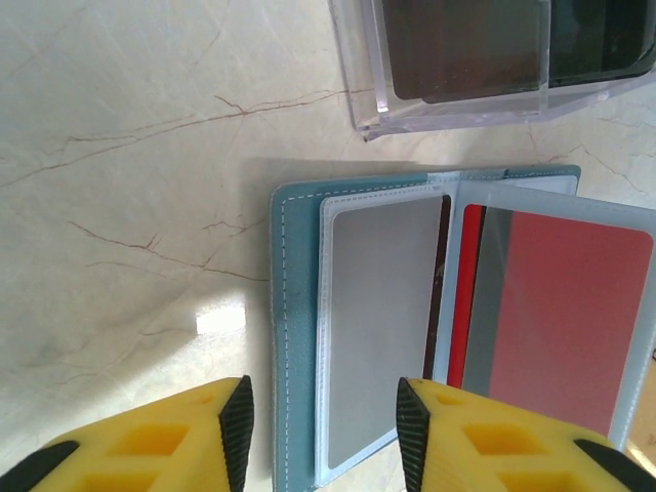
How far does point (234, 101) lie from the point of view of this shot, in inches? about 3.8 inches
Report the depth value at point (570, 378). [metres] about 0.123 metres
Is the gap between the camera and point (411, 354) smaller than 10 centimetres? no
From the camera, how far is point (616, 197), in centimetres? about 22.5 centimetres
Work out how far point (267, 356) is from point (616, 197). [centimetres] about 21.9 centimetres
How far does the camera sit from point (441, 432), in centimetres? about 6.5 centimetres
